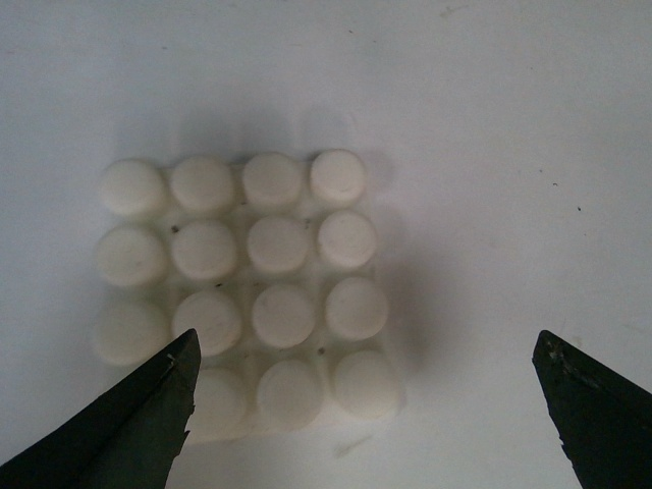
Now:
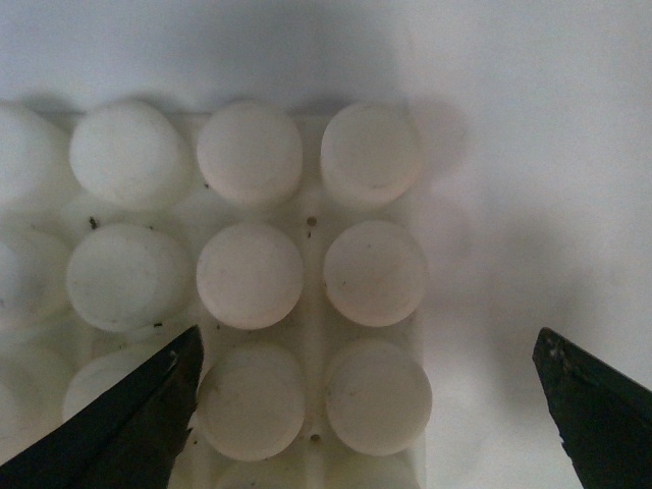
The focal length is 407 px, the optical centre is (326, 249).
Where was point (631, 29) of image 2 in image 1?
[478, 106]
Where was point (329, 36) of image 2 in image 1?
[307, 118]
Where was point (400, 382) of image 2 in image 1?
[368, 294]
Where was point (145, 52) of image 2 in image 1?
[197, 133]
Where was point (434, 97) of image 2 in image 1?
[372, 148]
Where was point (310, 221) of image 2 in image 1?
[306, 221]
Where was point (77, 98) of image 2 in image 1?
[157, 161]
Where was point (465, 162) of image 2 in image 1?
[395, 183]
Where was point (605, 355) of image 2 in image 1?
[494, 288]
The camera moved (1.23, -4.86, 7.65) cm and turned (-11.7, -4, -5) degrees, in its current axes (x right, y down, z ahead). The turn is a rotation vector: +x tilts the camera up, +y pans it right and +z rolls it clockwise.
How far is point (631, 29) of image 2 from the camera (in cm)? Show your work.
In image 1: (478, 106)
Lens distortion: small
Corrected for the turn = (478, 106) rotated by (11.7, 4, 5) degrees = (546, 15)
Shift in x = 546 - 631 = -85 px
Pixels from centre = 546 - 326 = 220 px
Depth = (focal length * move right - pixels from centre * move ahead) / shift = (407 * 1.23 - 220 * 7.65) / (-85) = (500.61 - 1683) / (-85) = -1182.39 / (-85) = 13.9 cm
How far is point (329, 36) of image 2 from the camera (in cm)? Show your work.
In image 1: (307, 118)
Lens distortion: small
Corrected for the turn = (307, 118) rotated by (11.7, 4, 5) degrees = (351, 18)
Shift in x = 351 - 329 = 22 px
Pixels from centre = 351 - 326 = 25 px
Depth = (focal length * move right - pixels from centre * move ahead) / shift = (407 * 1.23 - 25 * 7.65) / 22 = (500.61 - 191.25) / 22 = 309.36 / 22 = 14.1 cm
